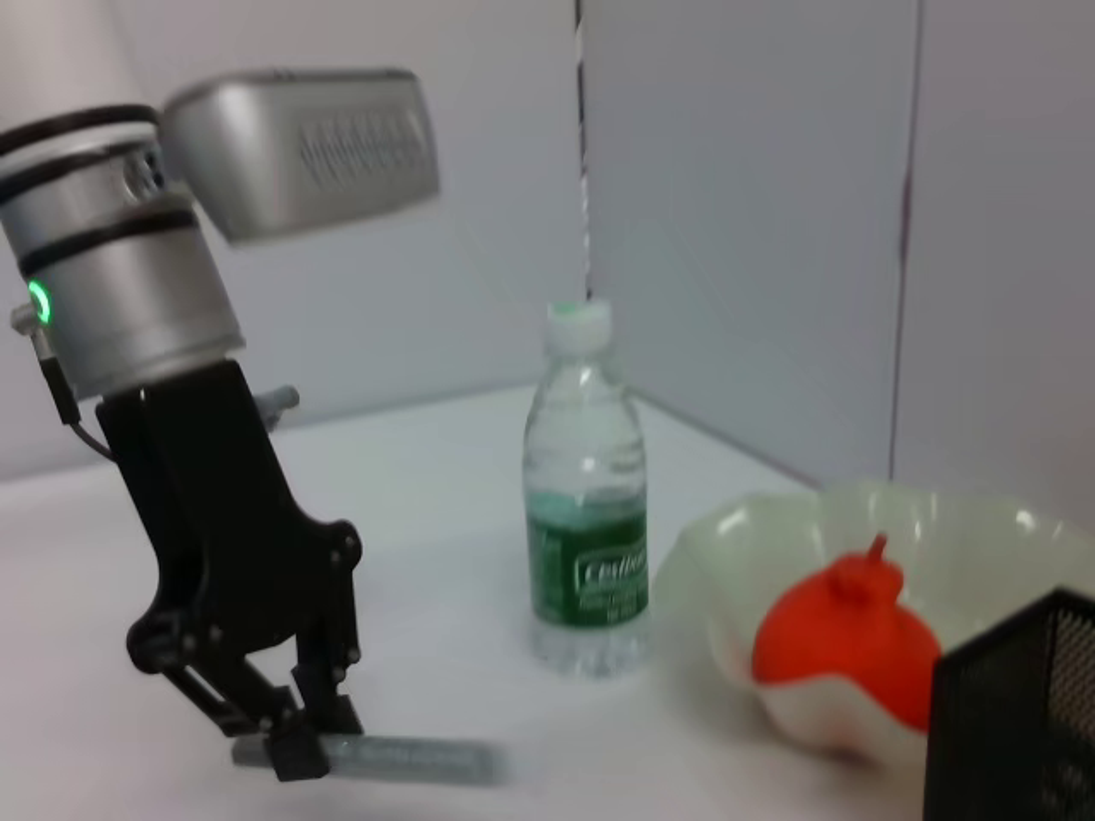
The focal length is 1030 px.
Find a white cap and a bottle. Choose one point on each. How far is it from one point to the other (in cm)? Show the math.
White cap: pixel (579, 325), depth ≈ 45.9 cm
Bottle: pixel (584, 437), depth ≈ 47.3 cm
Difference across the image ≈ 5.0 cm
Depth difference = 47.3 - 45.9 = 1.4 cm
Distance = sqrt(difference across the image^2 + depth difference^2) = sqrt(5.0^2 + 1.4^2) = 5.2 cm
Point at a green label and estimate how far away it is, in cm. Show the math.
Pixel: (587, 563)
Opposite edges: (531, 566), (645, 566)
Apparent size = 645 - 531 = 114 px
Actual size ≈ 5.5 cm
Depth = focal length * actual size / apparent size = 1030 * 5.5 / 114 = 49.7 cm
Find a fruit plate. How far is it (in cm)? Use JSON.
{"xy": [979, 556], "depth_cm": 53.0}
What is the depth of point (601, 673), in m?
0.50
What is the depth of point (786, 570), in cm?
55.4
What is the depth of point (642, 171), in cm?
83.9
